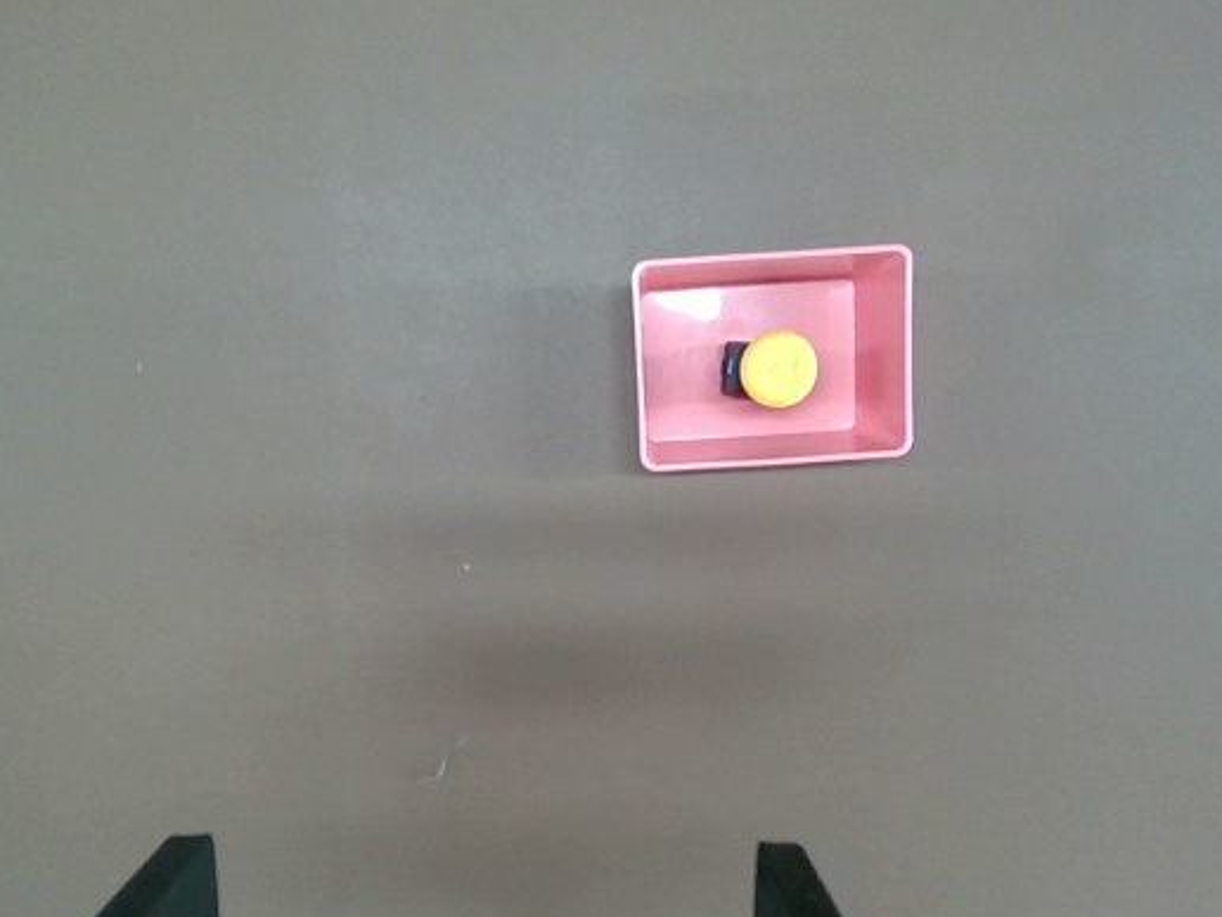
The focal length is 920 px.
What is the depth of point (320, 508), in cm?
56.5
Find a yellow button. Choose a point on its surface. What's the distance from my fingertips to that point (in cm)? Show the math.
Where the fingertips would meet: at (495, 866), depth: about 16.4 cm
Yellow button: at (777, 368), depth: about 46.9 cm
Ahead = object depth - fingertip depth = 46.9 - 16.4 = 30.5 cm
Right of the fingertips: about 12.5 cm
Down from the fingertips: about -14.3 cm
Total distance = sqrt(ahead^2 + right^2 + down^2) = sqrt(30.5^2 + 12.5^2 + (-14.3)^2) = 35.9 cm
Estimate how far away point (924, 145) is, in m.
0.525
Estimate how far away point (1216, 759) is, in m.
0.589
